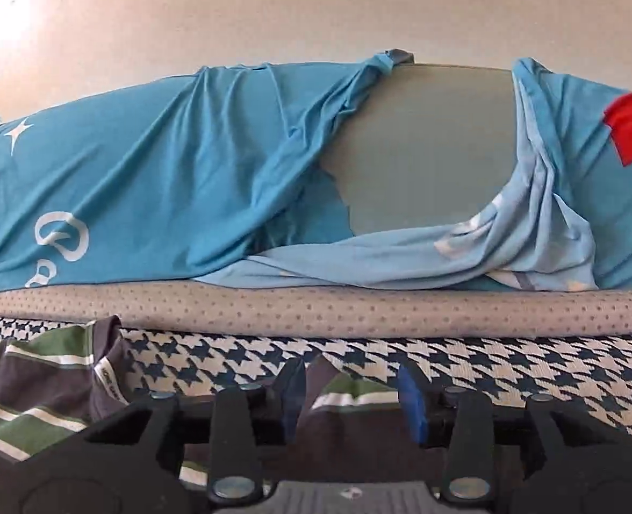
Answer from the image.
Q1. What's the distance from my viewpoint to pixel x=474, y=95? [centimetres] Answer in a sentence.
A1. In this image, the depth of pixel x=474, y=95 is roughly 24.4 centimetres.

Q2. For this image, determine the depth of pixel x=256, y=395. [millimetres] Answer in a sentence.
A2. The range from the camera to pixel x=256, y=395 is 91 millimetres.

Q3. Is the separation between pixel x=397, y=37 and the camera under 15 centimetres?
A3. Nope

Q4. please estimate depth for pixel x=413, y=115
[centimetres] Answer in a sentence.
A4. The z-distance from the camera to pixel x=413, y=115 is 25.0 centimetres.

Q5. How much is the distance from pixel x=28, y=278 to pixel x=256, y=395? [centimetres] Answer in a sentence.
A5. The estimated distance from pixel x=256, y=395 to pixel x=28, y=278 is 34.4 centimetres.

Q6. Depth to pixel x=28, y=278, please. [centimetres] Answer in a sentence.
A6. The depth of pixel x=28, y=278 is 31.2 centimetres.

